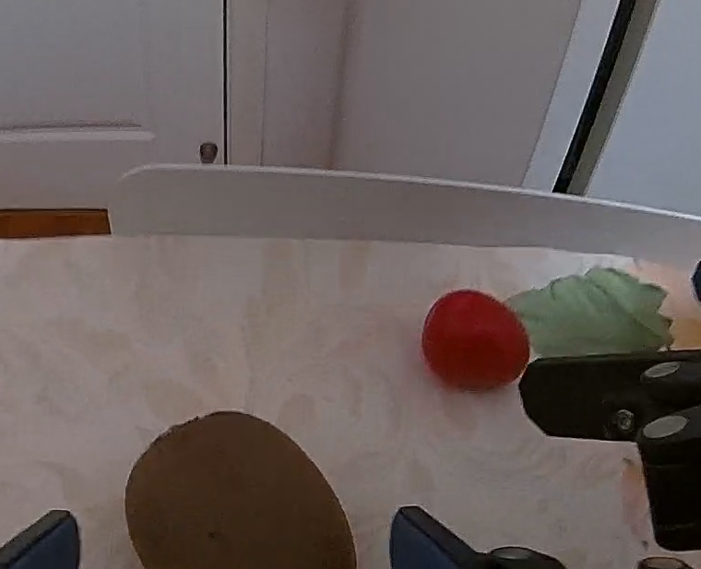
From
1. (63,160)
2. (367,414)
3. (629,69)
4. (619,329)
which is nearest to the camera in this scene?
(367,414)

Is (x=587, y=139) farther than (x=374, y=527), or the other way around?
(x=587, y=139)

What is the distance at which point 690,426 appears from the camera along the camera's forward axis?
88mm

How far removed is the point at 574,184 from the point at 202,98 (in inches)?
37.87

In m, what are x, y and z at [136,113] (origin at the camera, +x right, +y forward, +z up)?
(-0.380, 1.193, 0.320)

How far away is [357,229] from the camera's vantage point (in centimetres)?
24.4

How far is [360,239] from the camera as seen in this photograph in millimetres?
247

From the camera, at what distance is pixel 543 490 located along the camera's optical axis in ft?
0.66

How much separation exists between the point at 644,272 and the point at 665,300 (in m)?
0.01

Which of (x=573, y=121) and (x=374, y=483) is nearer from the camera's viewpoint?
(x=374, y=483)

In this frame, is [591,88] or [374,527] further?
[591,88]

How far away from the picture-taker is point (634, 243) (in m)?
0.25

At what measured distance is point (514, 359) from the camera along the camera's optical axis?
215 millimetres

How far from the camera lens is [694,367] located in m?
0.11

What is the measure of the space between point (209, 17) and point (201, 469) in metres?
1.05

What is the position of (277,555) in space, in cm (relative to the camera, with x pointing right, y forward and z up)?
(-1.5, 14.2, -5.9)

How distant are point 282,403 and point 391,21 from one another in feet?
1.95

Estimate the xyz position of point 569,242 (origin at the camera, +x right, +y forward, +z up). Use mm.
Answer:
(83, 252, 17)

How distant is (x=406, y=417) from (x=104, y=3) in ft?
3.41

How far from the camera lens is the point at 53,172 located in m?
1.27

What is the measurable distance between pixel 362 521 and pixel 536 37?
24.5cm

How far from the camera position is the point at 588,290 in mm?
249

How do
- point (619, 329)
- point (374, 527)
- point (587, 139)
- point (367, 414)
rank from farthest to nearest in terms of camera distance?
point (587, 139)
point (619, 329)
point (367, 414)
point (374, 527)
